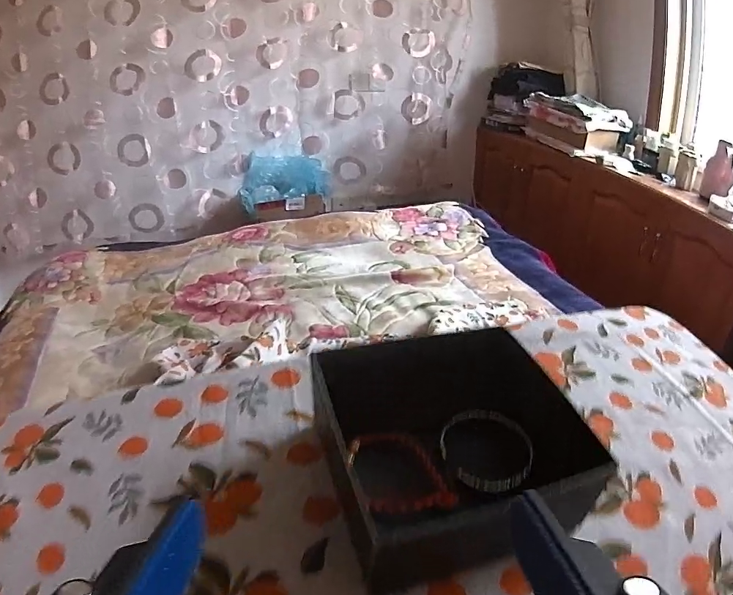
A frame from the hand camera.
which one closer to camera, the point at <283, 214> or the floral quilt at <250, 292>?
the floral quilt at <250, 292>

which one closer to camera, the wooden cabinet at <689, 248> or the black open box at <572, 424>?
the black open box

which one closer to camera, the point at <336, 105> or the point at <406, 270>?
the point at <406, 270>

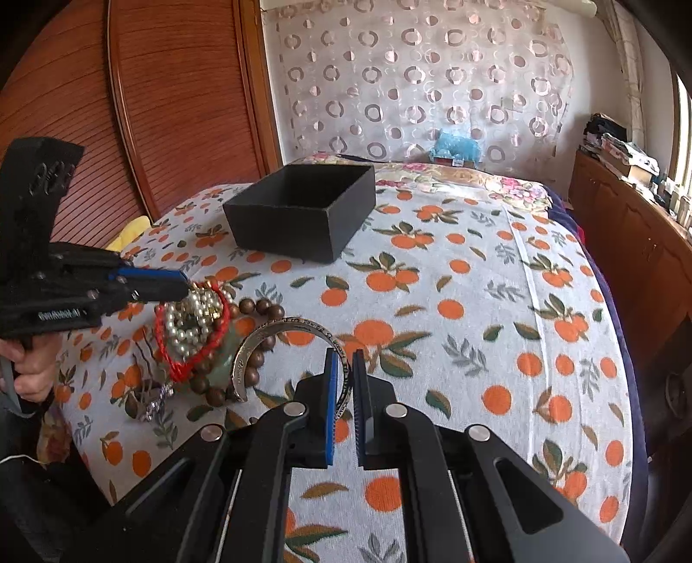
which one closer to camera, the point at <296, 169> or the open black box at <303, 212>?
the open black box at <303, 212>

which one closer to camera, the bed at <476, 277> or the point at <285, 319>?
the point at <285, 319>

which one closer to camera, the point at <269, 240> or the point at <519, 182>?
the point at <269, 240>

